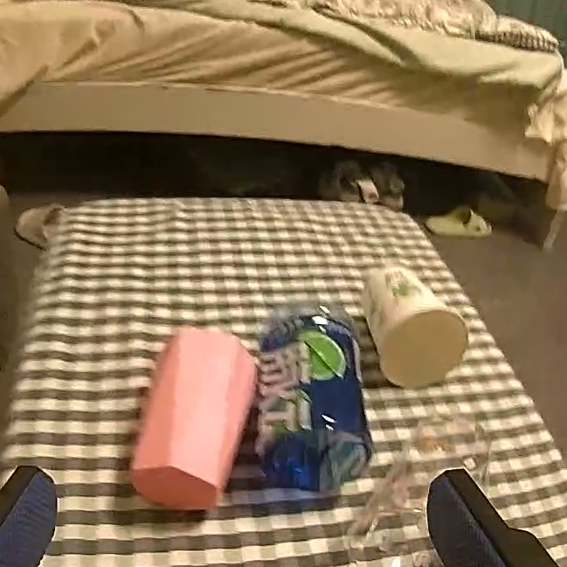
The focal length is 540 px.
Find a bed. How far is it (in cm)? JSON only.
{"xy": [244, 56], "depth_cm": 128.1}
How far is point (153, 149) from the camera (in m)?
1.844
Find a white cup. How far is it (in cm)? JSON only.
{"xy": [414, 328], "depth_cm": 36.7}
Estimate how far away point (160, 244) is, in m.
0.507
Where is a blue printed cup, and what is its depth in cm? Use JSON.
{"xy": [311, 401], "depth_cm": 29.1}
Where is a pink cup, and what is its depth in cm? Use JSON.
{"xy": [193, 418], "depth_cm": 29.2}
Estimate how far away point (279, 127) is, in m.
1.393
